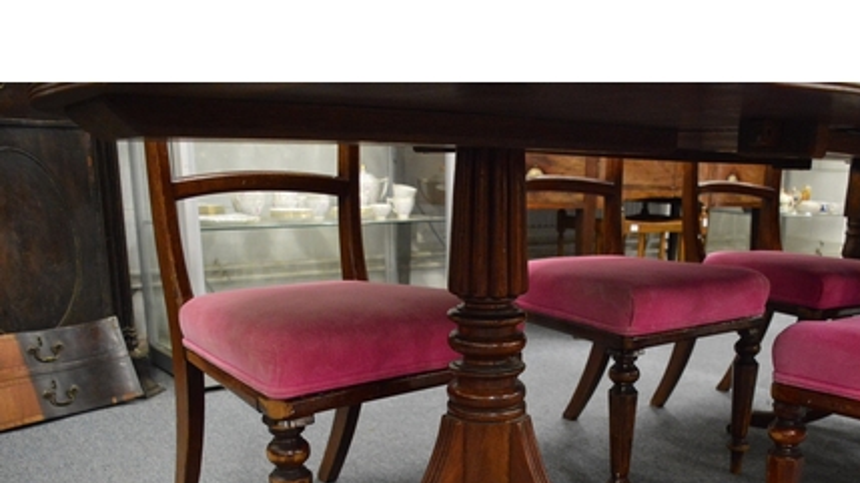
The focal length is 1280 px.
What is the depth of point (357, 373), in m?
2.072
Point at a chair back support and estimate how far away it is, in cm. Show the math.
Location: (235, 183)
Edges: (153, 227), (357, 197)
Apparent size = √((357 - 153)² + (227 - 197)²) = 206 px
Real size ≈ 37.9 cm
Depth = focal length · real size / apparent size = 1280 · 37.9 / 206 = 235.5 cm
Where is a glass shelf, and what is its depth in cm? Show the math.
Location: (301, 223)
Edges: (199, 225), (444, 219)
Apparent size = √((444 - 199)² + (225 - 219)²) = 245 px
Real size ≈ 70.0 cm
Depth = focal length · real size / apparent size = 1280 · 70.0 / 245 = 365.7 cm
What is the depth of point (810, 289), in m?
3.030
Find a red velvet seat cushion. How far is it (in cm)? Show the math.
Location: (321, 333)
Edges: (185, 337), (454, 327)
Apparent size = √((454 - 185)² + (337 - 327)²) = 269 px
Real size ≈ 44.1 cm
Depth = focal length · real size / apparent size = 1280 · 44.1 / 269 = 209.8 cm
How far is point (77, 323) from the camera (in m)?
3.408
